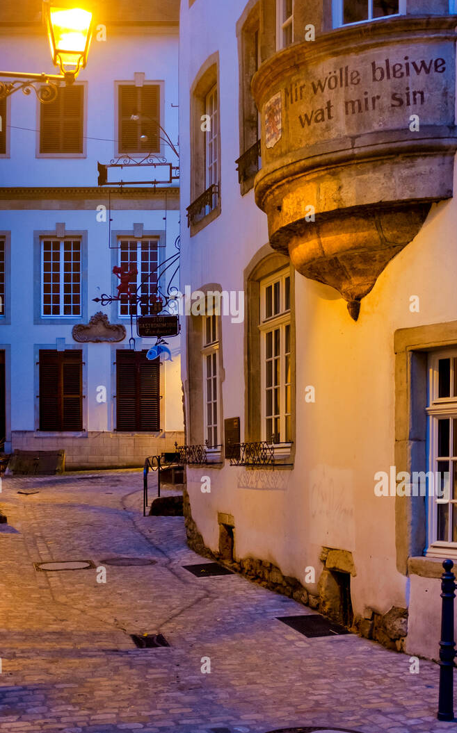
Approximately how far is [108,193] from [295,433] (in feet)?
58.7

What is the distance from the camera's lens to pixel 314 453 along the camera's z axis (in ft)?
34.6

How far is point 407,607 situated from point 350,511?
1.25 metres

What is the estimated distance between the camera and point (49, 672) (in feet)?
26.6

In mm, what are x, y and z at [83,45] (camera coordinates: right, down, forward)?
(-1118, -2483, 8289)

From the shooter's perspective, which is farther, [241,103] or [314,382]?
[241,103]

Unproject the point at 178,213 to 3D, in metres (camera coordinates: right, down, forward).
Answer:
(-1.30, -3.97, 28.01)

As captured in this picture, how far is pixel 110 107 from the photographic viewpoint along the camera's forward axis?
2816 cm

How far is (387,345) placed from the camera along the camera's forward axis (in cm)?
912

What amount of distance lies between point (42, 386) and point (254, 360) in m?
15.5

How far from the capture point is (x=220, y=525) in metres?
13.9

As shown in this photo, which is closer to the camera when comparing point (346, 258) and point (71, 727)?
point (71, 727)

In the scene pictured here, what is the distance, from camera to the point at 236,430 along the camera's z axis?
1310cm

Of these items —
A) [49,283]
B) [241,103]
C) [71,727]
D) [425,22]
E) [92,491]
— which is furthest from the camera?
[49,283]

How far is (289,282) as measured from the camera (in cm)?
1175

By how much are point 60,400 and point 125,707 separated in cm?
2056

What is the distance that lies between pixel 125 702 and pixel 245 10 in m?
8.40

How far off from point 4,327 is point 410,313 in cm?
2003

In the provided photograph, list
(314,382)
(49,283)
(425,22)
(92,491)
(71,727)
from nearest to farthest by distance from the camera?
(71,727) < (425,22) < (314,382) < (92,491) < (49,283)

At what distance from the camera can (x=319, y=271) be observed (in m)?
9.68

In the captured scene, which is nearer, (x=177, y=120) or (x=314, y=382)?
(x=314, y=382)

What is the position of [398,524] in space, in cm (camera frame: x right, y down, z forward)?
(138, 128, 883)

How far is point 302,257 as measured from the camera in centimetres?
976
